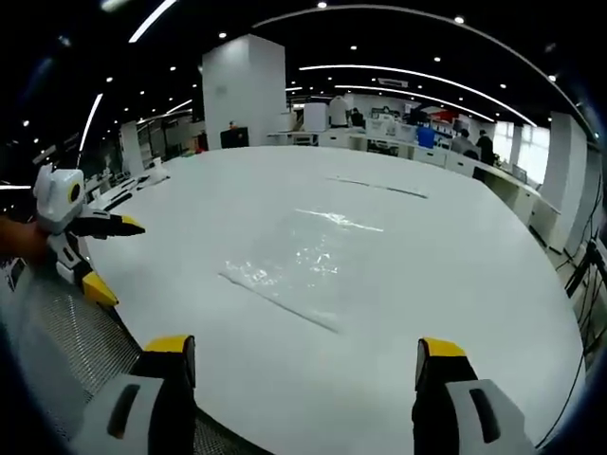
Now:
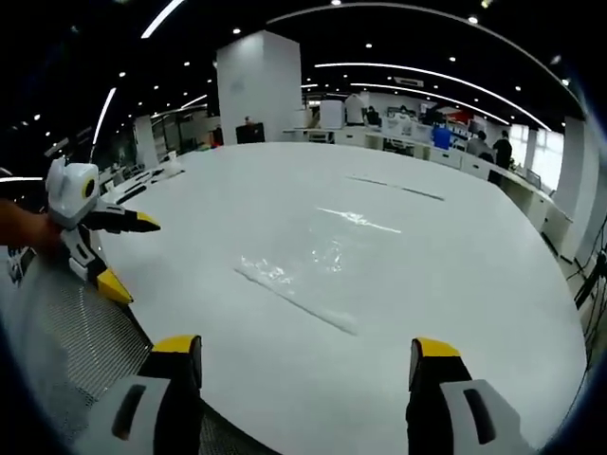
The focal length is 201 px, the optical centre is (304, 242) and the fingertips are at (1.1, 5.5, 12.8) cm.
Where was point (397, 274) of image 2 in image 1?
[384, 273]
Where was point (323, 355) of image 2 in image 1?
[311, 356]
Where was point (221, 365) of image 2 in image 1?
[210, 366]
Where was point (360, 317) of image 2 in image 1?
[346, 316]
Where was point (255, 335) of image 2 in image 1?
[241, 336]
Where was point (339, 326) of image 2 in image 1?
[325, 326]
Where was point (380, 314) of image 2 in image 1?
[368, 313]
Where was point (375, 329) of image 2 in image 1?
[363, 329]
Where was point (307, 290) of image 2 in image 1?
[292, 291]
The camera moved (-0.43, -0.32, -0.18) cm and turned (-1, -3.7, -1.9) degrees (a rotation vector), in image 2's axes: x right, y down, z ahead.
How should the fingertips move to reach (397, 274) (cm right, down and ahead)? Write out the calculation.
Same point in image 1: (384, 273)
Lens distortion: small
Corrected for the turn = (384, 273) rotated by (1, 3.7, 1.9) degrees = (398, 273)
Shift in x = 398 - 397 = 1 px, too small to triangulate
Depth ≈ 23.6 cm
Right of the camera ≈ 12.1 cm
Down from the camera ≈ 4.1 cm
Offset = (right, down, depth) - fingertips = (12.1, 4.1, 23.6) - (1.1, 5.5, 12.8) = (11.0, -1.4, 10.8) cm
Between the fingers? no
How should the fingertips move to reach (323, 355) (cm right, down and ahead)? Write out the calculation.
Same point in image 1: (311, 356)
Lens distortion: too large to triangulate
Depth ≈ 16.0 cm
Right of the camera ≈ 1.8 cm
Down from the camera ≈ 10.3 cm
Offset = (right, down, depth) - fingertips = (1.8, 10.3, 16.0) - (1.1, 5.5, 12.8) = (0.7, 4.8, 3.2) cm
Between the fingers? no
